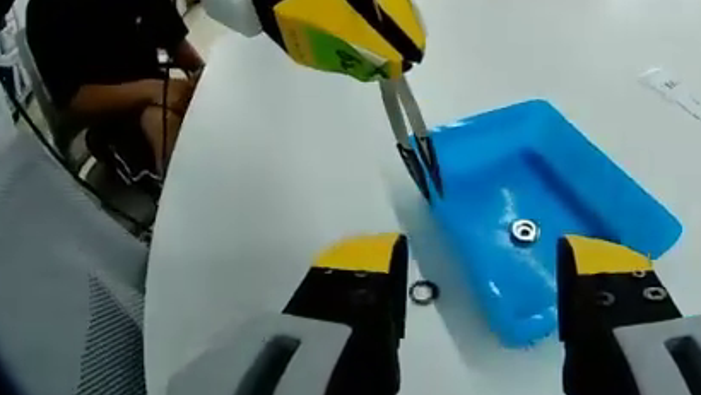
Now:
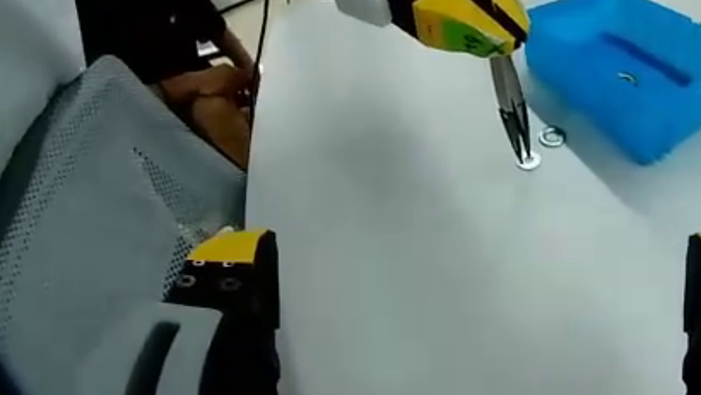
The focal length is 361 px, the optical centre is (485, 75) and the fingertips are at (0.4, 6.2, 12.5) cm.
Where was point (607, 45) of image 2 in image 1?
[523, 168]
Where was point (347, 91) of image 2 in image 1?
[258, 154]
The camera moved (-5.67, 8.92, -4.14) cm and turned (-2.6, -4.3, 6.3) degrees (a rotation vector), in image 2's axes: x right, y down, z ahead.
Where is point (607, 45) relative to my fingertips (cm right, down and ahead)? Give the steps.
Match in image 1: (523, 168)
Lens distortion: small
Without the rotation = (523, 168) rotated by (2.6, 4.3, -6.3) degrees = (559, 146)
Parallax in y = 146 - 45 = 101 px
Pixels from centre = 146 - 75 = 71 px
Depth = (focal length * move down - pixels from centre * move ahead) / parallax = (361 * 8.92 - 71 * (-4.14)) / 101 = (3220.12 - (-293.94)) / 101 = 3514.06 / 101 = 34.8 cm
Right of the camera: about 12.3 cm
Down from the camera: about -3.0 cm
Offset = (right, down, depth) - fingertips = (12.3, -3.0, 34.8) - (0.4, 6.2, 12.5) = (11.9, -9.2, 22.3) cm
Would closing now pinch that exact spot? no
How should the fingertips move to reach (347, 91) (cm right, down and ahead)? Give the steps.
Match in image 1: (258, 154)
Lens distortion: too large to triangulate
Depth: about 33.6 cm
Right of the camera: about -13.5 cm
Down from the camera: about 1.6 cm
Offset = (right, down, depth) - fingertips = (-13.5, 1.6, 33.6) - (0.4, 6.2, 12.5) = (-13.9, -4.6, 21.1) cm
Would closing now pinch that exact spot? no
